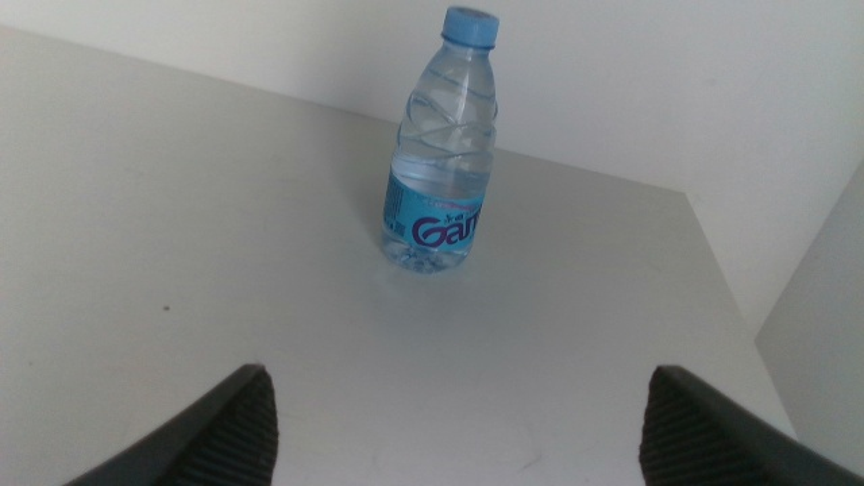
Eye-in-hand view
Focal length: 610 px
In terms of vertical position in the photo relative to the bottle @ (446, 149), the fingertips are further down.
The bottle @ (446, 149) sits 271 millimetres from the gripper's fingertips.
